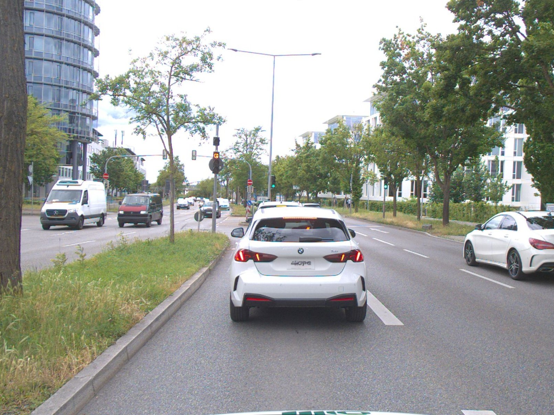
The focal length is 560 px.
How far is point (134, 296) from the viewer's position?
7.58 m

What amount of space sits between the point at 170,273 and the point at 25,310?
15.3ft

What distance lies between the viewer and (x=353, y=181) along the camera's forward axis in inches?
2577

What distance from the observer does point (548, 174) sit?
109 ft

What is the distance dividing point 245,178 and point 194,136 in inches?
1939

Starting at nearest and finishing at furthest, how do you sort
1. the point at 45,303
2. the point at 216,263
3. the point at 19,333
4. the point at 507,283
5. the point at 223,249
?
the point at 19,333
the point at 45,303
the point at 507,283
the point at 216,263
the point at 223,249

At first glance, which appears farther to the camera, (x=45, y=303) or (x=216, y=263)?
(x=216, y=263)

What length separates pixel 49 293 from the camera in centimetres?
717

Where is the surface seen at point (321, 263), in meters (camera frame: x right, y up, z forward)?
(0.55, -0.66, 6.86)

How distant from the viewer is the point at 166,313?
282 inches

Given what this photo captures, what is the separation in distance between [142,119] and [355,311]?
1143 cm

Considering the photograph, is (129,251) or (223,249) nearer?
(129,251)

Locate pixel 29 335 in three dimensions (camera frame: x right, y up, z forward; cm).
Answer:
(-232, -115, 535)

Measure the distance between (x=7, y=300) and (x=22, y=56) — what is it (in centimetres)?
271

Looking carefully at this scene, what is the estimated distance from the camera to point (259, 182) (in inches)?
2607

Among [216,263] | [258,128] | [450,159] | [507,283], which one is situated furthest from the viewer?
[258,128]

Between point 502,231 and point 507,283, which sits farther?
point 502,231

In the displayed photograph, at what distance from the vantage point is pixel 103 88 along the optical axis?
52.8ft

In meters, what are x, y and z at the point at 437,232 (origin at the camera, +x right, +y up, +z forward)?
(8.21, -1.24, 28.25)

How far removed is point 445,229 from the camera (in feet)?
95.9

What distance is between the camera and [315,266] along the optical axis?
678 centimetres

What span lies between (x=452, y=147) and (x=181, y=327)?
3331cm

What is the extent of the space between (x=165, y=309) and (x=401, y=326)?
304 cm
